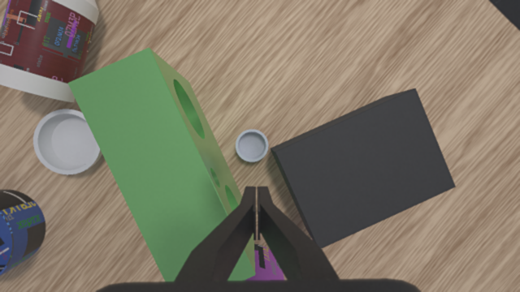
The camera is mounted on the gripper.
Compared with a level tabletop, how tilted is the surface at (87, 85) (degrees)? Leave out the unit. 0
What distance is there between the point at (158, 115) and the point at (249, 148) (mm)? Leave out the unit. 116
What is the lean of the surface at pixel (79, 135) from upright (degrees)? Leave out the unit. 90
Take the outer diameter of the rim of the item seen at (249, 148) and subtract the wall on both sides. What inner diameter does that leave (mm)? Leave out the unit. 27
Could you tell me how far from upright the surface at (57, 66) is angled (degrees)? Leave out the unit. 32
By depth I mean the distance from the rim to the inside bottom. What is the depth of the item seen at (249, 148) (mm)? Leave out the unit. 12
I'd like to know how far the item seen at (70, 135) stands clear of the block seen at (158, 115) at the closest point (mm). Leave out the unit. 40
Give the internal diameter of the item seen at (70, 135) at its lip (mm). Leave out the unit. 53
